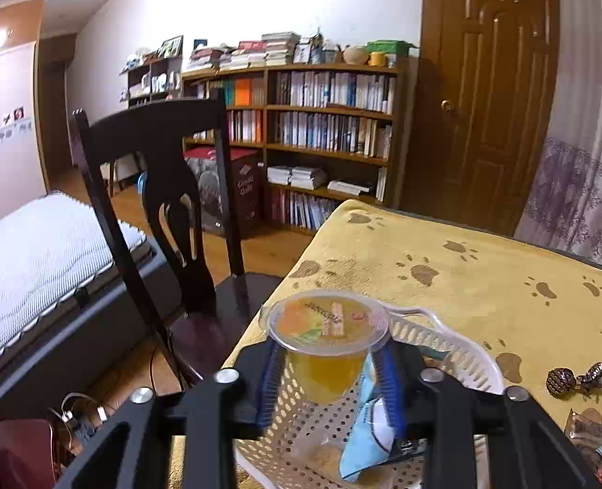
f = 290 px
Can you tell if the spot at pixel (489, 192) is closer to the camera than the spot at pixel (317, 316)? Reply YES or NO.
NO
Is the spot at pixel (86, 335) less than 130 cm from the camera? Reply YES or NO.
YES
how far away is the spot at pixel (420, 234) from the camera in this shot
about 45.5 cm
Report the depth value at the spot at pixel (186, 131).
about 61.0 cm
